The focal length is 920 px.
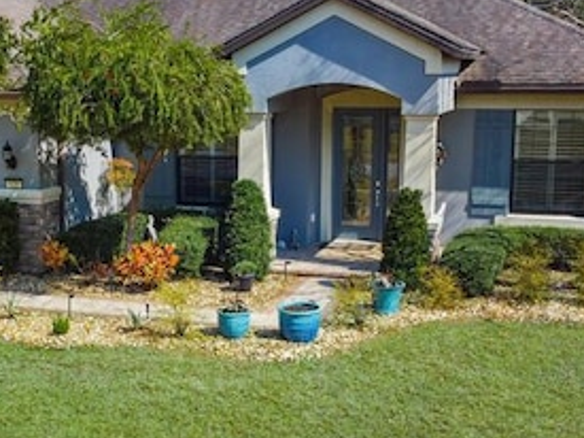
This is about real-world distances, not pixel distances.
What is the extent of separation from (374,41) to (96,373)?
7587 millimetres

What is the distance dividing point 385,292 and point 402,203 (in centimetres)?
154

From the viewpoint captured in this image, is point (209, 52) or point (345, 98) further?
point (345, 98)

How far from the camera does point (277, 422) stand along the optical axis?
31.0 feet

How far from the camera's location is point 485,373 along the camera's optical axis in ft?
36.3

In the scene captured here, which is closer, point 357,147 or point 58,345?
point 58,345

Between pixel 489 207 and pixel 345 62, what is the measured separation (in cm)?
370

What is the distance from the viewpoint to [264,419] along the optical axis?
9487 millimetres

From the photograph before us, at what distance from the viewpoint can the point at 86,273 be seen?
1563cm

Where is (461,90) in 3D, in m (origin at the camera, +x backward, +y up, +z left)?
(-16.30, 2.18, -2.86)

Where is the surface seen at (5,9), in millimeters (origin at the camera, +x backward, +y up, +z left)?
(-19499, 4513, 6167)

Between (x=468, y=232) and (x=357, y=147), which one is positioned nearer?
(x=468, y=232)

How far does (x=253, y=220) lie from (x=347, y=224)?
11.8ft

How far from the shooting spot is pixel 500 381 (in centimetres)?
1080

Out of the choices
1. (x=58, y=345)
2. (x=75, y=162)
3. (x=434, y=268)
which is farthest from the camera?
(x=75, y=162)

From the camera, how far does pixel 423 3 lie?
59.7 feet

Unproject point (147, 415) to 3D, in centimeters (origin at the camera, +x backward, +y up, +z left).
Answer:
(-948, -206, 151)

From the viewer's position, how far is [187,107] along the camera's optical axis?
1350 cm

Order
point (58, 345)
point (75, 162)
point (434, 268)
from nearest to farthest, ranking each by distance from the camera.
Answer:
1. point (58, 345)
2. point (434, 268)
3. point (75, 162)

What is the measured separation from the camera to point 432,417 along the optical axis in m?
9.68

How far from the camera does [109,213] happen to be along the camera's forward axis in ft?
59.5

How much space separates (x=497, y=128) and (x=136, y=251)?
21.8ft

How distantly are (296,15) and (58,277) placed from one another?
6.01m
